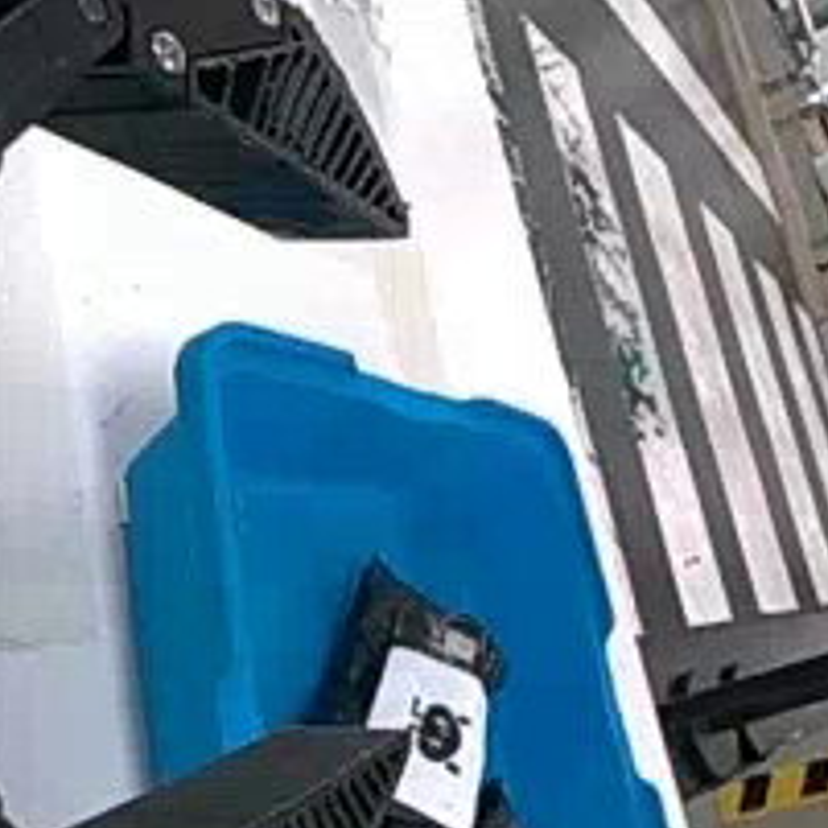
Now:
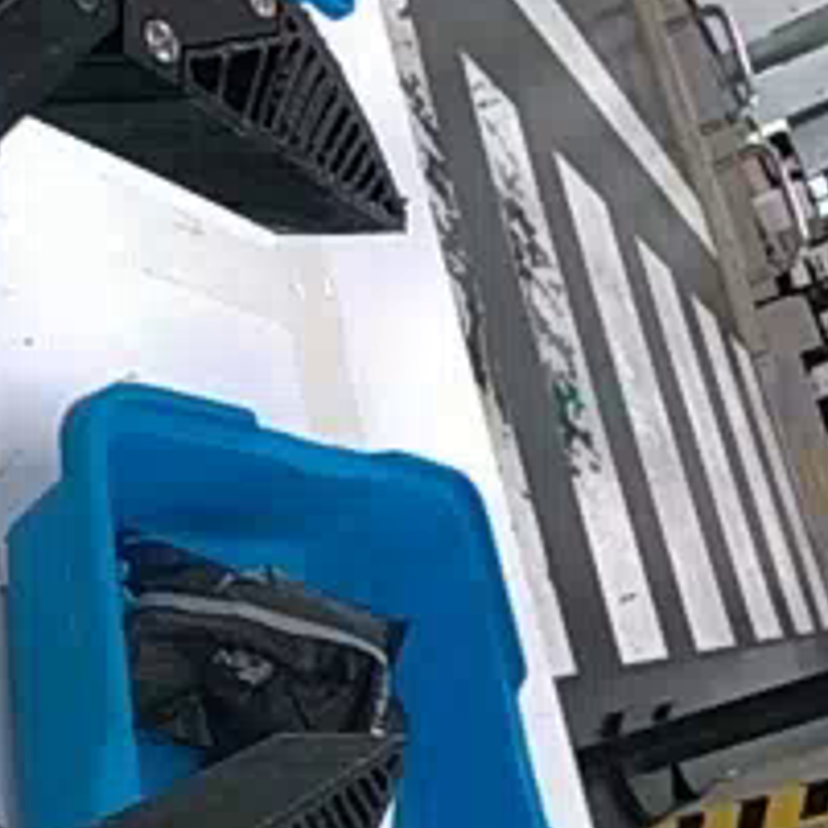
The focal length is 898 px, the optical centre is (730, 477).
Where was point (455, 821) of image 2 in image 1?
[547, 766]
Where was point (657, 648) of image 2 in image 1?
[721, 611]
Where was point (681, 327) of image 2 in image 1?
[744, 291]
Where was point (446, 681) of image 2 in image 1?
[537, 629]
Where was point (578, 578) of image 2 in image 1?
[645, 543]
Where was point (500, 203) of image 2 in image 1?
[565, 168]
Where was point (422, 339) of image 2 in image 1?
[502, 294]
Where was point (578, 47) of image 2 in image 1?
[637, 5]
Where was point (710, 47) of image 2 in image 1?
[770, 4]
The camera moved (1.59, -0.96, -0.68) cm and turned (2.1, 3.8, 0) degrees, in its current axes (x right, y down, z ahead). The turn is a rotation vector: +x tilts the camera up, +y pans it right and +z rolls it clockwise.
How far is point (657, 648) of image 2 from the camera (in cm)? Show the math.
In image 1: (721, 611)
Lens distortion: small
Corrected for the turn = (721, 611) rotated by (-2.1, -3.8, 0) degrees = (661, 645)
Shift in x = 661 - 657 = 4 px, too small to triangulate
Estimated depth: about 302.2 cm
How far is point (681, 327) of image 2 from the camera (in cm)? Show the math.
In image 1: (744, 291)
Lens distortion: small
Corrected for the turn = (744, 291) rotated by (-2.1, -3.8, 0) degrees = (685, 325)
Shift in x = 685 - 681 = 4 px, too small to triangulate
Estimated depth: about 505.9 cm
